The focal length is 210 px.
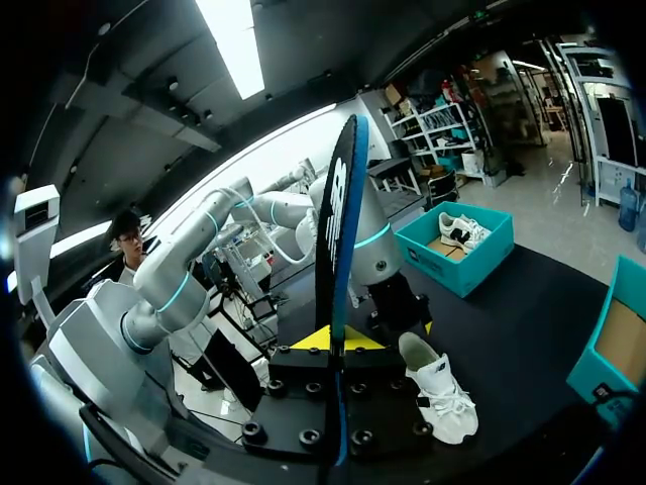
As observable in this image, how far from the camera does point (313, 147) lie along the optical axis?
4.357 metres

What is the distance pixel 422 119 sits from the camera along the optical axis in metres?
3.277

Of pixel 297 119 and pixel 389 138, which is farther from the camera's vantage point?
pixel 389 138

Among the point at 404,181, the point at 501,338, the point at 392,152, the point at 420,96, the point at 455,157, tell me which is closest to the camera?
the point at 501,338

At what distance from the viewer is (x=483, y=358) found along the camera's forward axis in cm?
36.6

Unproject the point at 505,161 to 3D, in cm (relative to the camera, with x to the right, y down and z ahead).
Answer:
(267.3, -140.7, 241.9)

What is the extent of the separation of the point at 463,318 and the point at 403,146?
182.96 inches

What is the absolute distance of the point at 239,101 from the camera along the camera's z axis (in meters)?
3.160

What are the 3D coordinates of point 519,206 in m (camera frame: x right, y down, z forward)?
(2.195, -0.511, 1.854)

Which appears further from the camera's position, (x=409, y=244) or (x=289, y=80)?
(x=289, y=80)

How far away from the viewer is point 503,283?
1.646 feet

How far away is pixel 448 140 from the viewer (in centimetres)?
308.5

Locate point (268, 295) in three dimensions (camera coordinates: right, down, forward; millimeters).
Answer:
(-703, 470, 2008)

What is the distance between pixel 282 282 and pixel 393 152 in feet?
13.540

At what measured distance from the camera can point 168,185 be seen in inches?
149.04

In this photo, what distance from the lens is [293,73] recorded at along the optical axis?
10.328 feet

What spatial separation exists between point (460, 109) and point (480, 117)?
13.21 inches

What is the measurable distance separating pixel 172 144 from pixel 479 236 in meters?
4.965

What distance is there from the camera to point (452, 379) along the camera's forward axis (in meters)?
0.317

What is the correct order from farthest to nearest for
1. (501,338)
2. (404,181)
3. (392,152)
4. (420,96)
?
(392,152) > (404,181) > (420,96) > (501,338)

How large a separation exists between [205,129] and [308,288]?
3.973 meters

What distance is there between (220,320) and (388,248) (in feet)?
13.086

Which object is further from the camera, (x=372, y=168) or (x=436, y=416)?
(x=372, y=168)
